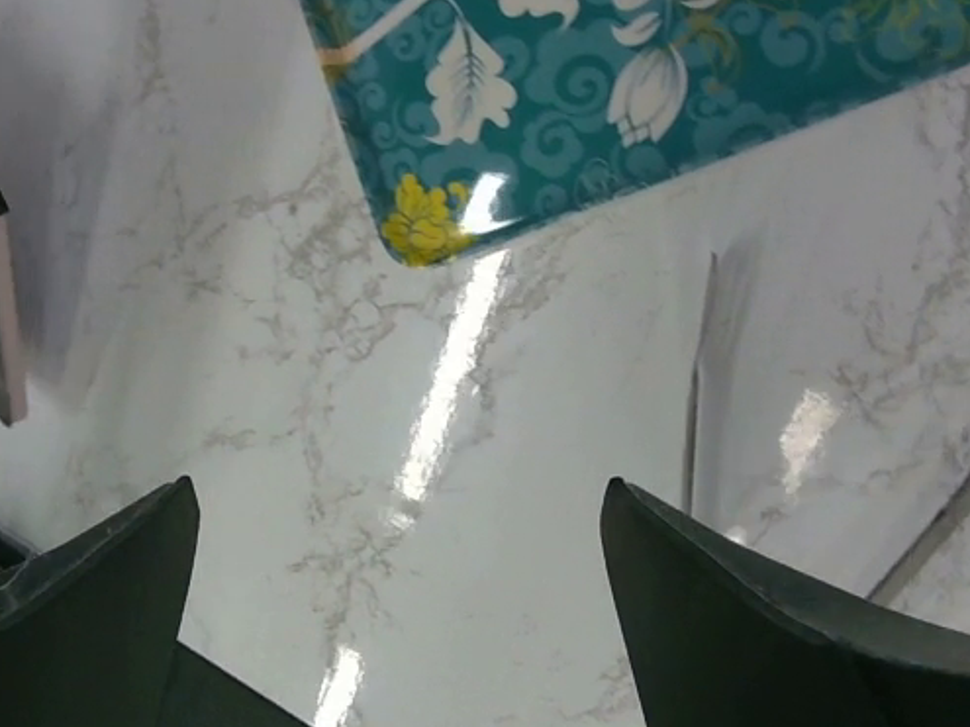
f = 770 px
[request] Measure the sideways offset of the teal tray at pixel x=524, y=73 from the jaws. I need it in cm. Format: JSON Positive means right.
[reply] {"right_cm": 5.9}
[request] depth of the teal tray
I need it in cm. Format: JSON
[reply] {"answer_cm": 35.7}
